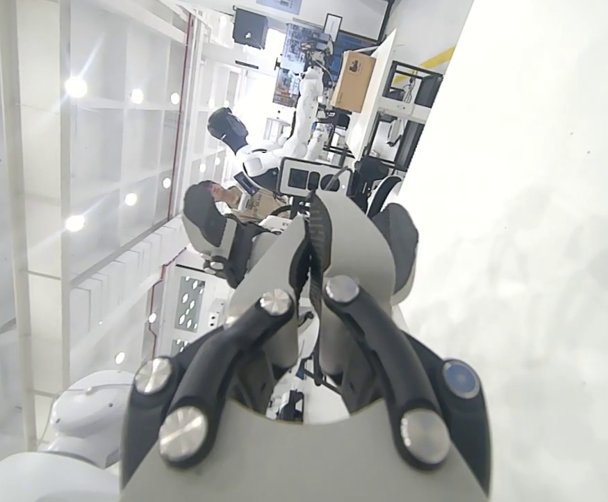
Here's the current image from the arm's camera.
### Identify whichever of the point at <540, 281> and the point at <101, 280> lies farther from the camera.
the point at <101, 280>

### what is distance of the point at <194, 160> to the camera
[metres]
about 5.74 m

### Quick one: depth of the point at <37, 304>? [metres]
about 4.05 m

### Where along the depth axis is the point at <260, 3>, counting from the camera? [metres]
about 3.59 m

### quick q: the point at <496, 411> under 0.4 m from the cam? Return a boolean.
true

### Could you estimate how far the point at <47, 359> is from the camera? [metres]
about 4.32 m

